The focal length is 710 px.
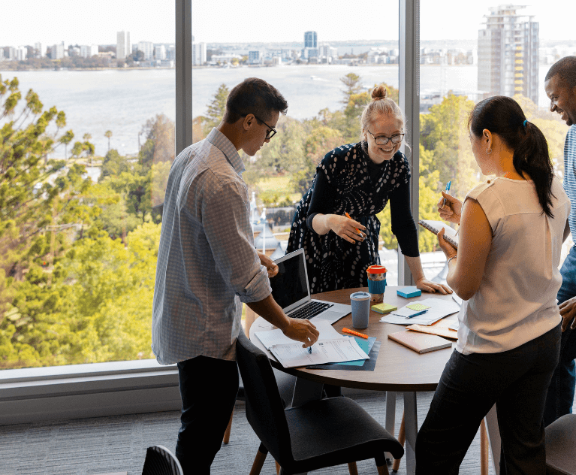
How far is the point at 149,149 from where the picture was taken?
12.8 ft

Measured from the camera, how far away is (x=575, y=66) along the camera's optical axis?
275 centimetres

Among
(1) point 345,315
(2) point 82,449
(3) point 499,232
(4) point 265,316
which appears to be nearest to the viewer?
(3) point 499,232

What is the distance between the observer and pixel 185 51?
3788 millimetres

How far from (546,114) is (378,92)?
1.70 m

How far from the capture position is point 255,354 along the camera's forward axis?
2131mm

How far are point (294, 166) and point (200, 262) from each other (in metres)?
1.82

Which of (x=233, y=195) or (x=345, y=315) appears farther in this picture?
(x=345, y=315)

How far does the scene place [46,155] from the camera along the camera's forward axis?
149 inches

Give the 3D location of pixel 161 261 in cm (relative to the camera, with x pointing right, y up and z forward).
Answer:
(-42, -8, 240)

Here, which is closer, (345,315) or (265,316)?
(265,316)

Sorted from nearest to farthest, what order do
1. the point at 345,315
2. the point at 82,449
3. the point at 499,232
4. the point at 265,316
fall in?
the point at 499,232 → the point at 265,316 → the point at 345,315 → the point at 82,449

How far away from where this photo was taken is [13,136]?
372cm

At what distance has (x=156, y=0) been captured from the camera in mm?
3749

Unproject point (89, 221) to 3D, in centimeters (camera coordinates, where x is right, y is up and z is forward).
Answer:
(-105, 9, 386)

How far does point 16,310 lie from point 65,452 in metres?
0.82

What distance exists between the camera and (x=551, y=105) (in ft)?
9.36

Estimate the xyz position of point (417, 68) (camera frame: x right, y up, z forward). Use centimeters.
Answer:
(73, 96, 396)

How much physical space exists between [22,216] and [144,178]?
648mm

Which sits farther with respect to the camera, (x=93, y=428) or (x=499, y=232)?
(x=93, y=428)

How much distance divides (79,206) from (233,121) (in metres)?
1.83

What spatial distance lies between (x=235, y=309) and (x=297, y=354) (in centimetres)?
26

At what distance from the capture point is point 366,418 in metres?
2.54
